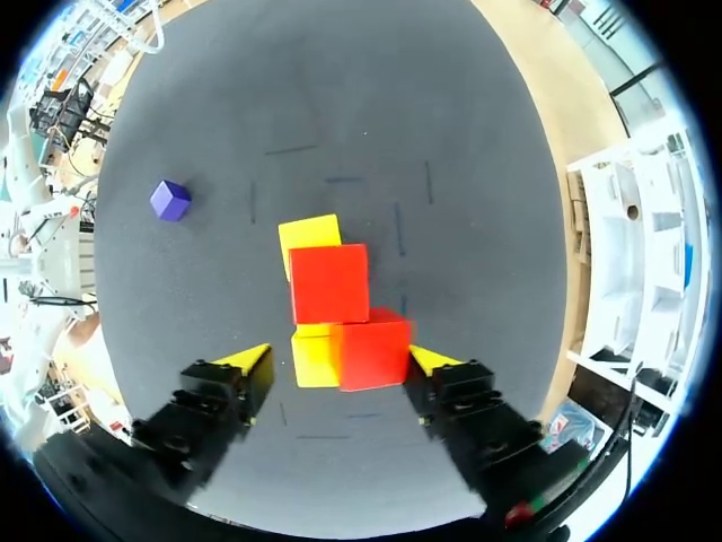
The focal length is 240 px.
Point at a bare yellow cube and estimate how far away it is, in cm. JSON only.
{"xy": [314, 369], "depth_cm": 11.9}
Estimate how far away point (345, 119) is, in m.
0.201
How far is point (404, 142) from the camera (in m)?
0.199
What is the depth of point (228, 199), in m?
0.208
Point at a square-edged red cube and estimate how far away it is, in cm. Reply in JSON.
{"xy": [329, 276], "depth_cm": 9.0}
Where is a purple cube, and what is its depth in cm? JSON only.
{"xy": [172, 198], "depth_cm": 18.1}
